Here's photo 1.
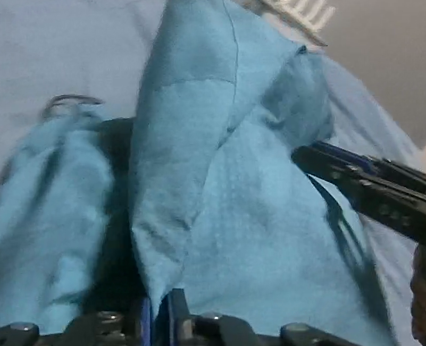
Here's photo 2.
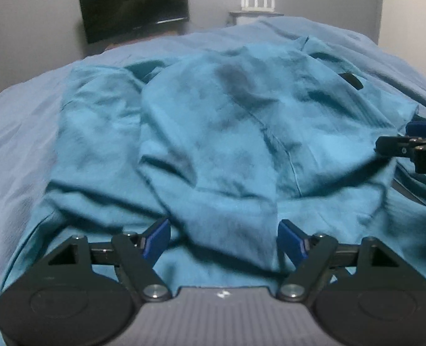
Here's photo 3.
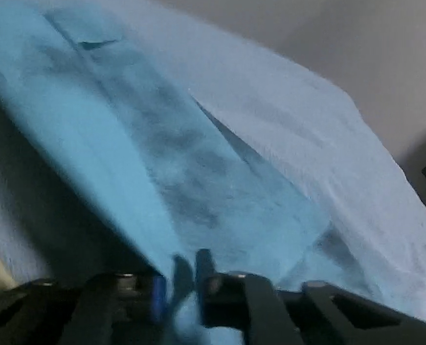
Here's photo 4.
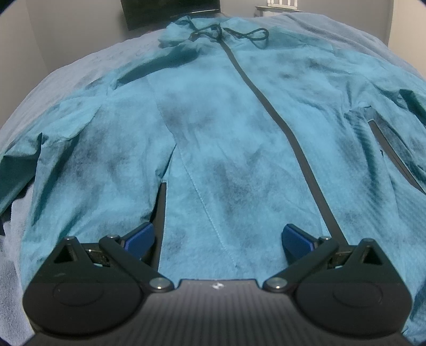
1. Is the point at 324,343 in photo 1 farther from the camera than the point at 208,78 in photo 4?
No.
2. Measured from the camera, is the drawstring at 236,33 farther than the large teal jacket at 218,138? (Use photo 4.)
Yes.
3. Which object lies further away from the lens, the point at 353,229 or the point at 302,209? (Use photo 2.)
The point at 302,209.
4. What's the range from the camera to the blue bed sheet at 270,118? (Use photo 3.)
About 0.41 meters.
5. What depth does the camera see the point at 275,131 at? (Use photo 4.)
About 0.24 meters.
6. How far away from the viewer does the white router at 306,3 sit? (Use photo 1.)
About 2.20 meters.
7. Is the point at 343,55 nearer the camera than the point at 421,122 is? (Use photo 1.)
Yes.
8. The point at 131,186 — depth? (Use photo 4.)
About 0.20 meters.
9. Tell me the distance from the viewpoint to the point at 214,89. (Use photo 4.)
About 0.29 meters.
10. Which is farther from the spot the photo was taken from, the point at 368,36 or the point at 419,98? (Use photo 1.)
The point at 419,98.
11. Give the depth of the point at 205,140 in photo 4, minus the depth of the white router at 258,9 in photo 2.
-1.40 meters.
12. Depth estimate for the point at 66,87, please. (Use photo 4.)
About 0.43 meters.
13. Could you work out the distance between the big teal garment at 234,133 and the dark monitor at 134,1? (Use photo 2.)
About 1.68 meters.
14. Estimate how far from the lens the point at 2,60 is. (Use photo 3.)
About 0.14 meters.
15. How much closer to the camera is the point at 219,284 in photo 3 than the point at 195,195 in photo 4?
0.09 meters.
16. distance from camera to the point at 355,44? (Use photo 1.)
About 2.43 meters.
